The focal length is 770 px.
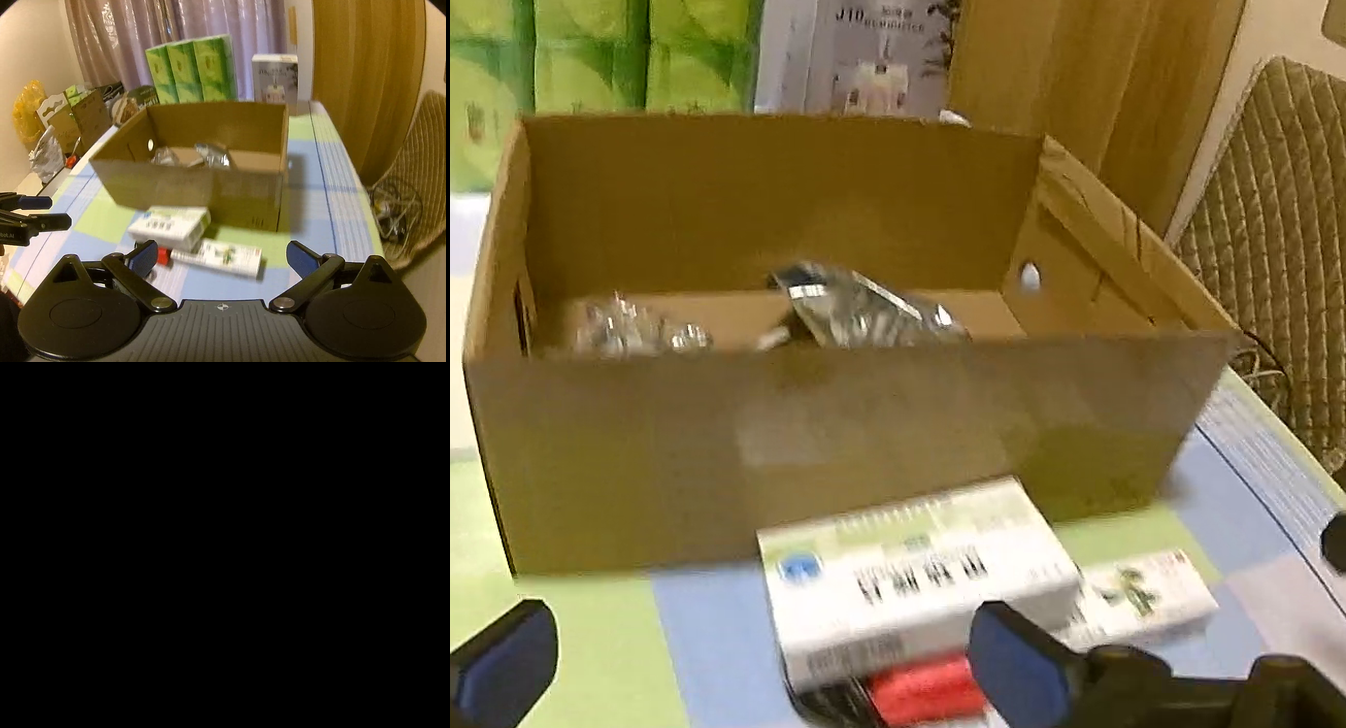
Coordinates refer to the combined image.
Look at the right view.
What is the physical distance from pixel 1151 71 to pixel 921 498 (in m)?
0.867

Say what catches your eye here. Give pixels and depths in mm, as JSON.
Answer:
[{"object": "cardboard box", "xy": [835, 430], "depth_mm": 291}, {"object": "white carton", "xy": [874, 27], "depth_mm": 621}]

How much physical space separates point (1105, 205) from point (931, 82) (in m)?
0.301

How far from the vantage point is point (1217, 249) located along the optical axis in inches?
40.15

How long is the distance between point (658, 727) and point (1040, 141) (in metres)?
0.408

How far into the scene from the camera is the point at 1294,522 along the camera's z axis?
0.444m

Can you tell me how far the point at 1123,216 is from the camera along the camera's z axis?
42.2 centimetres

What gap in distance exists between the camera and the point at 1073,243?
47.0cm

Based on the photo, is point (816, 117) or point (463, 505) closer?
point (463, 505)

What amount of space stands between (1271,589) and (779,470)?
0.295m

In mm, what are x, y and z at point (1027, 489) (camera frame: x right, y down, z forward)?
(63, 59, 363)

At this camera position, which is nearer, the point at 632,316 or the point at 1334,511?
the point at 632,316

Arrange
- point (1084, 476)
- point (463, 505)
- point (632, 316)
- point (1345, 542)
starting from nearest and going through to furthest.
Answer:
point (1345, 542), point (463, 505), point (1084, 476), point (632, 316)

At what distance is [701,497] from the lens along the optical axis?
0.293 meters

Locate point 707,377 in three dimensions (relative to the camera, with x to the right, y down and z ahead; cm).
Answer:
(-6.4, 0.4, 25.4)

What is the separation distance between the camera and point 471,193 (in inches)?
21.13

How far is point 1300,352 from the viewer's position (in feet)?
2.979

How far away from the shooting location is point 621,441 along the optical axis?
26.1 cm
